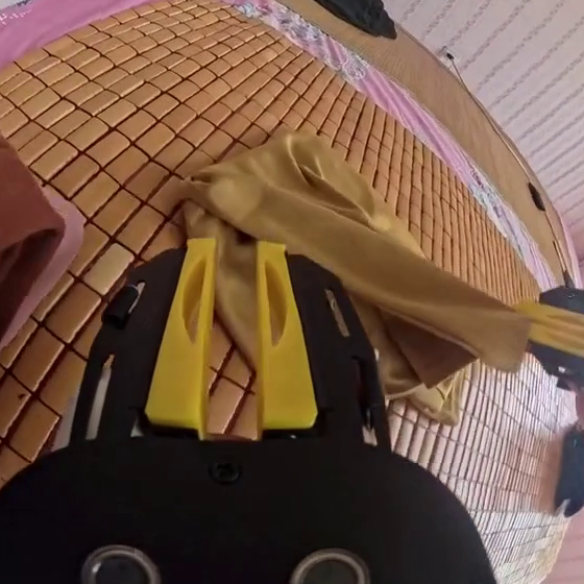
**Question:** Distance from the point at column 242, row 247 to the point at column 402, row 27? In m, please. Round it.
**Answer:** 1.69 metres

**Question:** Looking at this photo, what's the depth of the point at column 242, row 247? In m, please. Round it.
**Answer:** 0.27 metres

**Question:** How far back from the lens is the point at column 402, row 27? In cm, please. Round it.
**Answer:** 110 centimetres

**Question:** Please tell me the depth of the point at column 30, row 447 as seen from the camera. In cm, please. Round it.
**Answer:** 14 centimetres

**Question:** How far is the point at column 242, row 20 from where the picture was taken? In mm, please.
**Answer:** 410 millimetres

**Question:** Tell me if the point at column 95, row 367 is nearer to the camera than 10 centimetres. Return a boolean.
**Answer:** True

